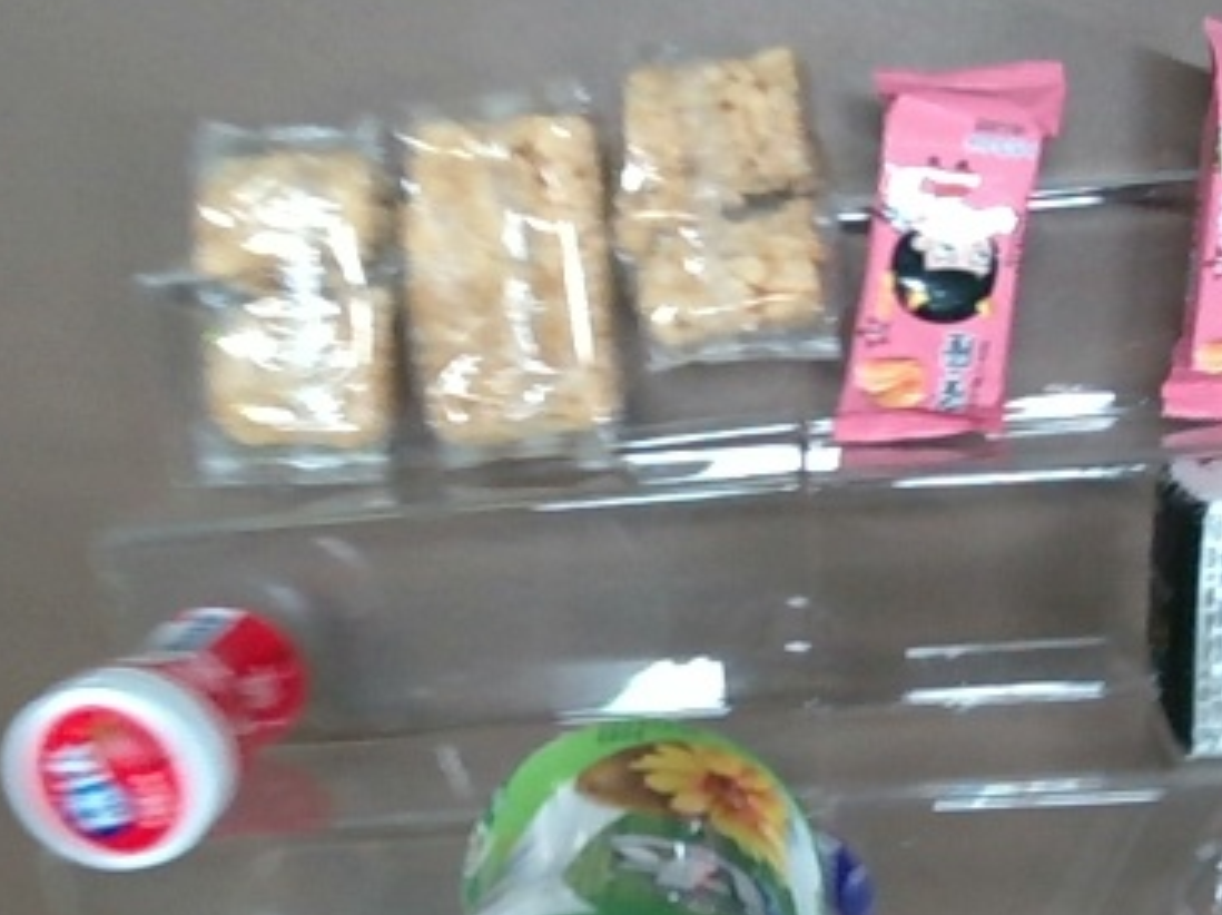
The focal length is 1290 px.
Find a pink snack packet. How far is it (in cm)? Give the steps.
Location: (966, 135)
Edges: (929, 435), (972, 71)
Apparent span = sqrt((972 - 929)**2 + (435 - 71)**2) = 367 px
True span ~ 11.4 cm
Depth = focal length * true span / apparent span = 1290 * 11.4 / 367 = 40.1 cm
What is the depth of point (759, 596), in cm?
49.6
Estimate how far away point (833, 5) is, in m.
0.442
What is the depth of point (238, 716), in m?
0.380
